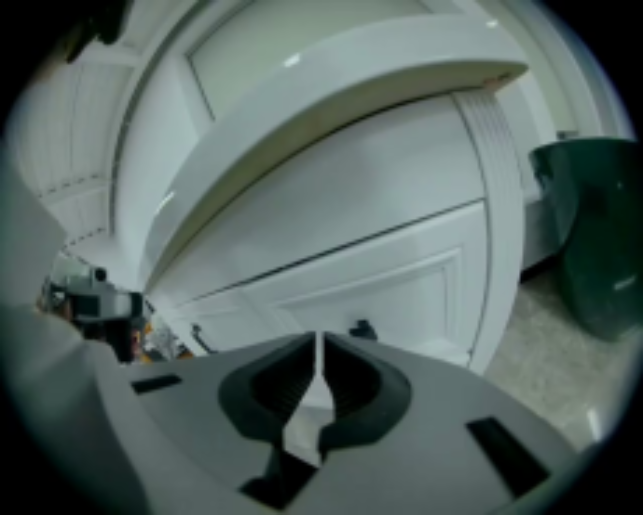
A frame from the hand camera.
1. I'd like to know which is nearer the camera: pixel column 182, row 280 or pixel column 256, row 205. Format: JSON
{"value": "pixel column 256, row 205"}
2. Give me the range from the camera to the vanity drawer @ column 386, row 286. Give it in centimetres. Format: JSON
{"value_cm": 14.4}
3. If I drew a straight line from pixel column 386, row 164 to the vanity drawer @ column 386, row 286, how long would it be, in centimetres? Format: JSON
{"value_cm": 11.0}
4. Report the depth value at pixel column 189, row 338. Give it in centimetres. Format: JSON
{"value_cm": 42.0}
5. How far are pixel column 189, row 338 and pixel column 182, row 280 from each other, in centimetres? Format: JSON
{"value_cm": 37.4}
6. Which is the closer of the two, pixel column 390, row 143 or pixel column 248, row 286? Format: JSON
{"value": "pixel column 390, row 143"}
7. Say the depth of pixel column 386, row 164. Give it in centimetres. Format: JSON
{"value_cm": 10.0}
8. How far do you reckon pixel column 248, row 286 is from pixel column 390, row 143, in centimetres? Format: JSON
{"value_cm": 21.8}
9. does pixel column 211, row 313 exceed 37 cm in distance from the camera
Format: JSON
{"value": false}
